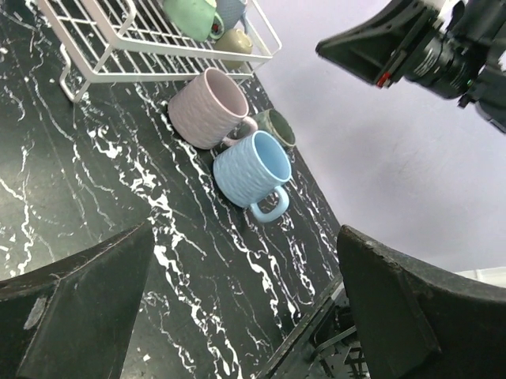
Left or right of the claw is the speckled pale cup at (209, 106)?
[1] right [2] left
2
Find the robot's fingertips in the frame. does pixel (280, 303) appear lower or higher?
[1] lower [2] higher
1
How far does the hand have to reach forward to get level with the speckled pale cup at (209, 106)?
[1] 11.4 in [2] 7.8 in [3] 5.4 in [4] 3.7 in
1
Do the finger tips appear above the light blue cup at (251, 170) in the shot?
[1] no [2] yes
1
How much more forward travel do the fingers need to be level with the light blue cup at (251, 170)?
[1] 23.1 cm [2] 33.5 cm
1
